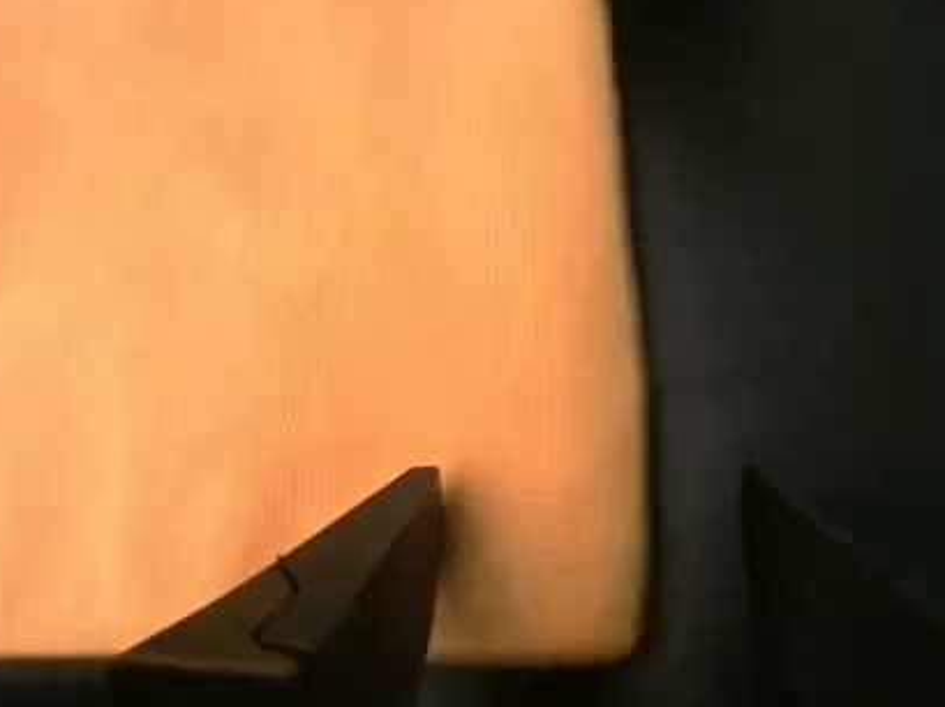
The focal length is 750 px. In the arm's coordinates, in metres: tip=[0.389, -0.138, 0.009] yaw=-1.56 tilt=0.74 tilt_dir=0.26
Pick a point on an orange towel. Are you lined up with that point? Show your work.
Orange towel: pixel (204, 255)
Going straight down, the gripper lands at: (596, 506)
Error right in the image ≈ -0.068 m
Error up in the image ≈ 0.047 m
Image right, in the arm's axes = (cos(yaw), sin(yaw)) = (cos(-1.56), sin(-1.56)) = (0.011, -1.000)
Image up, in the arm's axes = (-sin(yaw), cos(yaw)) = (1.000, 0.011)
Move = error right × image right + error up × image up = -0.068 × (0.011, -1.000) + 0.047 × (1.000, 0.011) = (0.046, 0.069) m
Goal = tip + move = (0.389, -0.138) + (0.046, 0.069) = (0.435, -0.069) m
Distance to move = √(0.046² + 0.069²) = 0.083 m
Lined up (within 0.02 m)? 0.083 ≥ 0.02, so no
